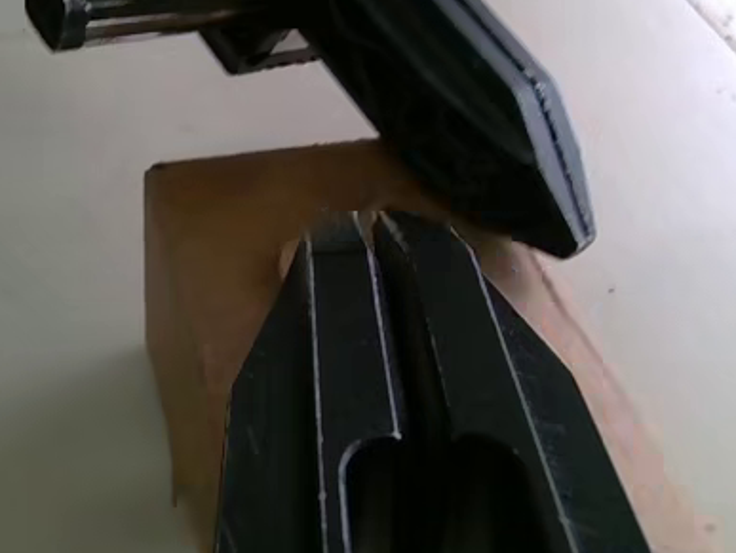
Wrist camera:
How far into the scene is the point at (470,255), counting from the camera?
Roughly 3.2 inches
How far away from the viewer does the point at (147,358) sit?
Roughly 7.0 inches
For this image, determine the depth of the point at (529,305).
Roughly 4.9 inches
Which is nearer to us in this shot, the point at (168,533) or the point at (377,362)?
The point at (377,362)
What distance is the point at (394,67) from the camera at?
Roughly 5.1 inches
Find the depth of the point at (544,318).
Roughly 4.8 inches
